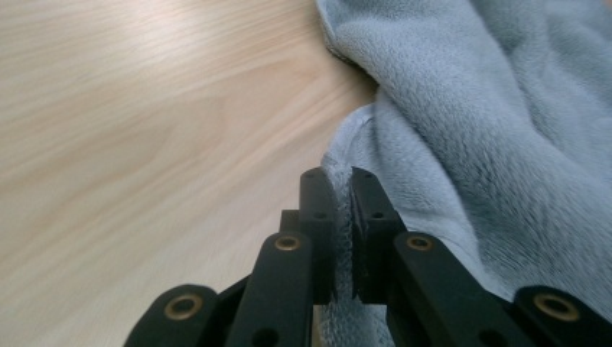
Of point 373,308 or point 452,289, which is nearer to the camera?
point 452,289

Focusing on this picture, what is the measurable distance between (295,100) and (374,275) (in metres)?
0.11

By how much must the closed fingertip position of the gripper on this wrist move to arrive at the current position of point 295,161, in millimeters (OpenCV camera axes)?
(-15, -14, 39)

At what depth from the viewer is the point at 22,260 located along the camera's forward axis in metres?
0.11

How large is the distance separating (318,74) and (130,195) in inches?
4.61

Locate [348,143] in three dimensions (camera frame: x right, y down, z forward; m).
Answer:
(0.020, -0.014, 0.150)

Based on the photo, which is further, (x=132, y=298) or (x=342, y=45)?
(x=342, y=45)

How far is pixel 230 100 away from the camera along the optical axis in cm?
16.3

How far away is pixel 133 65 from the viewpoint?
6.43 inches

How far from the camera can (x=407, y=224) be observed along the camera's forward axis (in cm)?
12.2

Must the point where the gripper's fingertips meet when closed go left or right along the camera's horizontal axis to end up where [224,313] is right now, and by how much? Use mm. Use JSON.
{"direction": "left", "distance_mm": 26}

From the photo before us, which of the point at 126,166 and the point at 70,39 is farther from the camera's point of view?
the point at 70,39

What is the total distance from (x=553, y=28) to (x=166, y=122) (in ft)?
0.92

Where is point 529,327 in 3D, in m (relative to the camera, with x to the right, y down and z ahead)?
(0.039, 0.027, 0.055)

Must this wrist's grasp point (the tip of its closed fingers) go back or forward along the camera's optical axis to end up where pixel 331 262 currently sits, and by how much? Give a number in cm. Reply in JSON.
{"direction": "back", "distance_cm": 3.3}

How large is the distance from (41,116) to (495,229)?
204mm

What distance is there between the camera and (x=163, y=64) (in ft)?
0.55

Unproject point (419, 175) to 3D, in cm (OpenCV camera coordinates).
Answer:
(4.7, 0.1, 12.9)

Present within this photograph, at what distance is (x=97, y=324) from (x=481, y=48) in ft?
0.76

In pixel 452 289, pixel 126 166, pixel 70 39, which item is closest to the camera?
pixel 452 289

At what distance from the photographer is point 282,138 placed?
158 millimetres

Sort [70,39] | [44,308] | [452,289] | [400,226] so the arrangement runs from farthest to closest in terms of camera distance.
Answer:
[70,39]
[44,308]
[400,226]
[452,289]

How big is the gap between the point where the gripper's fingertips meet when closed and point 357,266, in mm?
33

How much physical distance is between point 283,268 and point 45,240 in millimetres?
108

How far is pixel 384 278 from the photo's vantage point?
8.0 cm

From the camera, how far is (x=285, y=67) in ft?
0.59

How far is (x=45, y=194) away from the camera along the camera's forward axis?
0.13 meters
